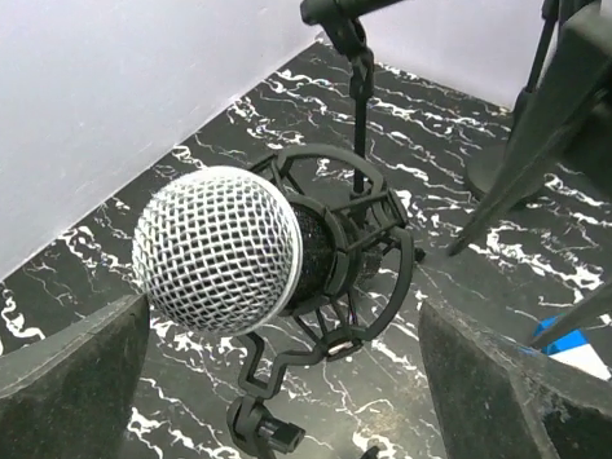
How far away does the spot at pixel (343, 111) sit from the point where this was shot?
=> 85.7cm
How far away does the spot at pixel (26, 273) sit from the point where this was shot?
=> 68.7cm
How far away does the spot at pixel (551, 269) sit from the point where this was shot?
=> 63.3cm
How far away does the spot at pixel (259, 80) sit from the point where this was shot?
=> 93.1cm
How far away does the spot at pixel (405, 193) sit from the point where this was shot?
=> 73.1cm
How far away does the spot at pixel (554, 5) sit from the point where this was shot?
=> 52.6cm
